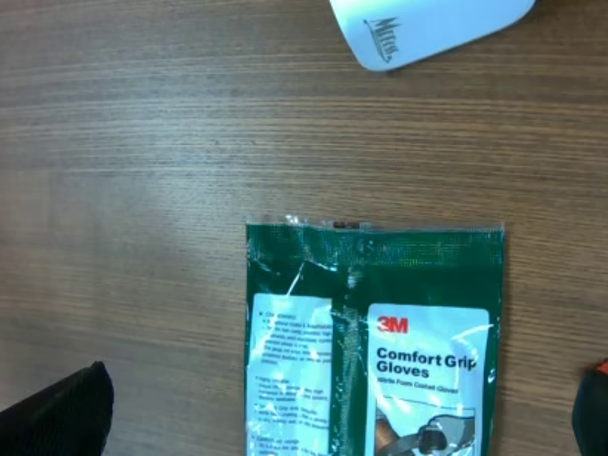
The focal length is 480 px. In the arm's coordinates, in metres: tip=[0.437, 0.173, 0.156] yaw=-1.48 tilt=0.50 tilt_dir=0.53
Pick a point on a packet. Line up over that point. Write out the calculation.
Packet: at (375, 301)
Spot straight below the gripper: (413, 292)
Offset right in the image ≈ -0.021 m
Offset up in the image ≈ -0.005 m
Image right, in the arm's axes = (cos(yaw), sin(yaw)) = (cos(-1.48), sin(-1.48)) = (0.091, -0.996)
Image up, in the arm's axes = (-sin(yaw), cos(yaw)) = (0.996, 0.091)
Move = offset right × image right + offset up × image up = -0.021 × (0.091, -0.996) + (-0.005) × (0.996, 0.091) = (-0.007, 0.020) m
Target = tip + move = (0.437, 0.173) + (-0.007, 0.020) = (0.430, 0.193) m
Distance to move = √((-0.007)² + 0.020²) = 0.021 m
Lined up already (within 0.02 m)? 0.021 ≥ 0.02, so no
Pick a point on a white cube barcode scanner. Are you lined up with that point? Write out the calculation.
White cube barcode scanner: at (417, 0)
Spot straight below the gripper: (413, 292)
Offset right in the image ≈ 0.007 m
Offset up in the image ≈ 0.127 m
Image right, in the arm's axes = (cos(yaw), sin(yaw)) = (cos(-1.48), sin(-1.48)) = (0.091, -0.996)
Image up, in the arm's axes = (-sin(yaw), cos(yaw)) = (0.996, 0.091)
Move = offset right × image right + offset up × image up = 0.007 × (0.091, -0.996) + 0.127 × (0.996, 0.091) = (0.127, 0.005) m
Target = tip + move = (0.437, 0.173) + (0.127, 0.005) = (0.564, 0.178) m
Distance to move = √(0.127² + 0.005²) = 0.127 m
Lined up (within 0.02 m)? 0.127 ≥ 0.02, so no
